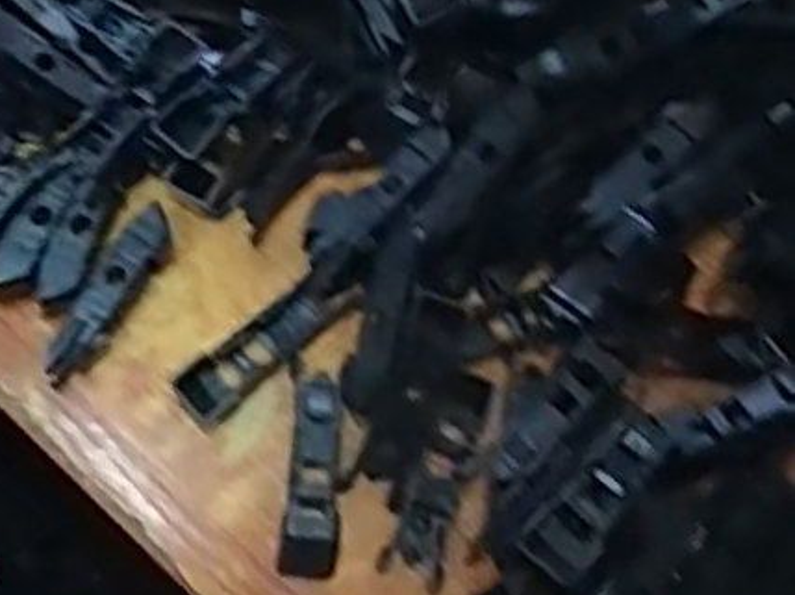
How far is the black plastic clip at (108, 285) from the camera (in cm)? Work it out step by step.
Edges: (164, 212), (46, 378)
Physical span ≈ 6.8 cm
Apparent span = √((164 - 46)² + (378 - 212)²) = 204 px
Focal length ≈ 1030 px
Depth = focal length · physical span / apparent span = 1030 · 6.8 / 204 = 34.3 cm
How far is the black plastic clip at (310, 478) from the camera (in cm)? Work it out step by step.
Edges: (327, 377), (305, 579)
Physical span ≈ 6.5 cm
Apparent span = √((327 - 305)² + (579 - 377)²) = 203 px
Depth = focal length · physical span / apparent span = 1030 · 6.5 / 203 = 33.0 cm
